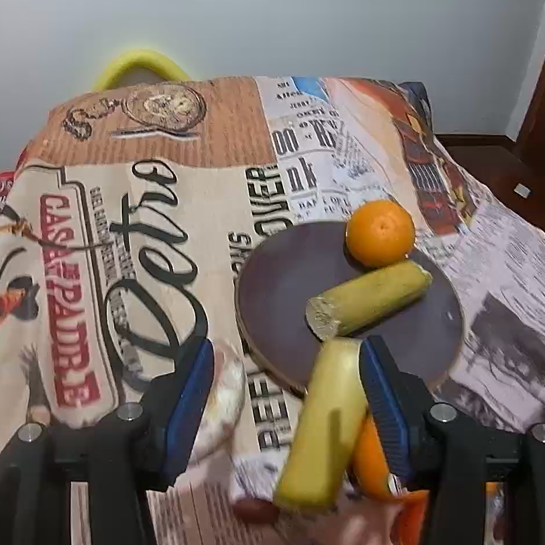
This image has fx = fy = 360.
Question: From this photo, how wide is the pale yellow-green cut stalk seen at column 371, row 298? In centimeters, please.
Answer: Around 4.0 centimeters across.

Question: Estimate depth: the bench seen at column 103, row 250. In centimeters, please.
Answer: Depth: 31.4 centimeters.

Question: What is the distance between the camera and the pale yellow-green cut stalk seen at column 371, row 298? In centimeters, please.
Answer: It's about 26.7 centimeters away.

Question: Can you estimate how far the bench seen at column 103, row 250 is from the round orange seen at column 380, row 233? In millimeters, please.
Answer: Best guess: 262 millimeters.

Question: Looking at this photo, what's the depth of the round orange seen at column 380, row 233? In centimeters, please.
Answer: 30.6 centimeters or so.

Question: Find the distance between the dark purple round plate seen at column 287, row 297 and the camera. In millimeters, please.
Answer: Around 289 millimeters.

